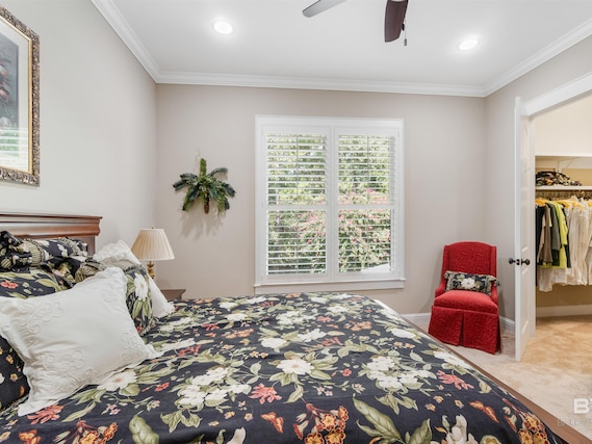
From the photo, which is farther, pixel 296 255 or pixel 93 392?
pixel 296 255

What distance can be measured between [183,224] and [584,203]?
456 cm

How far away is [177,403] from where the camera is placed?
95cm

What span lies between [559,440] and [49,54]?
9.49ft

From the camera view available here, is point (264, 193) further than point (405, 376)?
Yes

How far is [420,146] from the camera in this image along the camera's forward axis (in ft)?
12.1

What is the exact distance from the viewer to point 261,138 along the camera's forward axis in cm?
352

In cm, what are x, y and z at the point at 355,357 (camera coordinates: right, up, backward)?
(25, -56, -126)

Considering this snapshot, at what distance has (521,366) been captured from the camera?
2.59 meters

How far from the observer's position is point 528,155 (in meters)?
2.86

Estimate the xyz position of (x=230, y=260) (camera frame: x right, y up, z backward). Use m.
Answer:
(-0.73, -0.43, -3.51)

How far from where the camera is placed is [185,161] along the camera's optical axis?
137 inches

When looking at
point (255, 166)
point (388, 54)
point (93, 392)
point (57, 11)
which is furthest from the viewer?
point (255, 166)

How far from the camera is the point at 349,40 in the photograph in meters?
2.73

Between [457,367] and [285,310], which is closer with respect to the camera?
[457,367]

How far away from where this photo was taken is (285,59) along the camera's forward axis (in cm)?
308

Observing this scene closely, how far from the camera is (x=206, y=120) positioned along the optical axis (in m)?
3.47

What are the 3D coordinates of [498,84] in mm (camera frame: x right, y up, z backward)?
(2336, 1580, -3456)

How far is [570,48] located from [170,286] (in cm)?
449

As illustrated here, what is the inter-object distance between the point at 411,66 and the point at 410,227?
5.79 feet

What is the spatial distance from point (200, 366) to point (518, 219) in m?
2.79

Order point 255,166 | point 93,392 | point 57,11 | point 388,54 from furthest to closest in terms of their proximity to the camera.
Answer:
point 255,166
point 388,54
point 57,11
point 93,392

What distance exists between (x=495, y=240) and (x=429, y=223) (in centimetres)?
79
